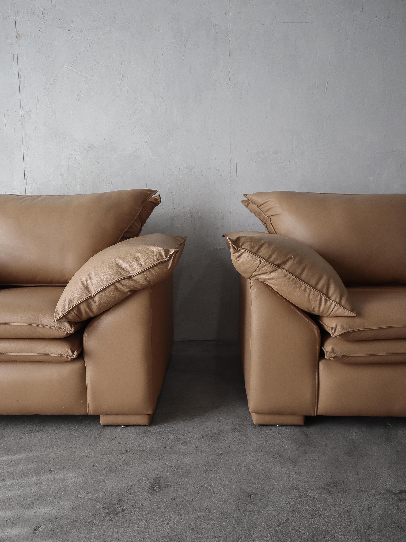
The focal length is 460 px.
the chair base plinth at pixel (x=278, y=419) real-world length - 0.18 meters
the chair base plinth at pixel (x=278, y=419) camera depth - 1.57 meters
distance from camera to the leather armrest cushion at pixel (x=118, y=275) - 1.44 meters
